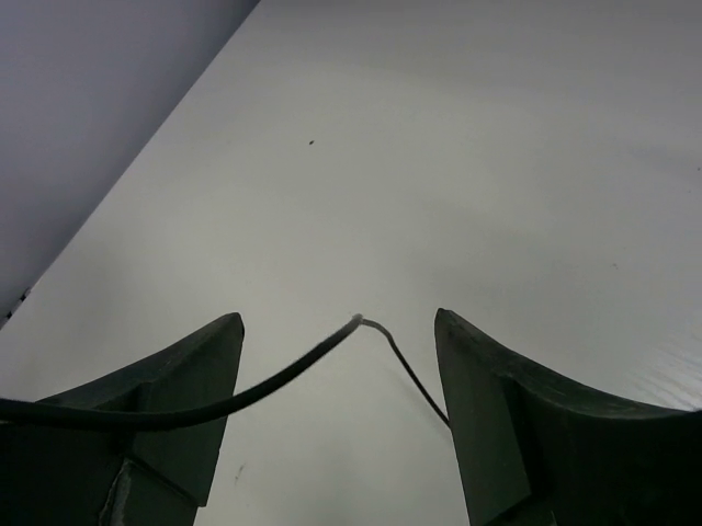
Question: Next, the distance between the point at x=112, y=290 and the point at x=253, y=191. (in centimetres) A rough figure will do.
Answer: Best guess: 20 cm.

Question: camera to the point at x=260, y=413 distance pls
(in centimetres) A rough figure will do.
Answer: The depth is 30 cm.

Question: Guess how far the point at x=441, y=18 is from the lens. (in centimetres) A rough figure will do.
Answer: It's roughly 39 cm from the lens.

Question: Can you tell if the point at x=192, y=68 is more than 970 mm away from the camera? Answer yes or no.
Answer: No

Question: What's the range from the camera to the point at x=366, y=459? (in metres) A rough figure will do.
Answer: Roughly 0.25 m from the viewpoint.

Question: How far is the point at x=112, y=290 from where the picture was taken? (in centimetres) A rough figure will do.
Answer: The depth is 46 cm.

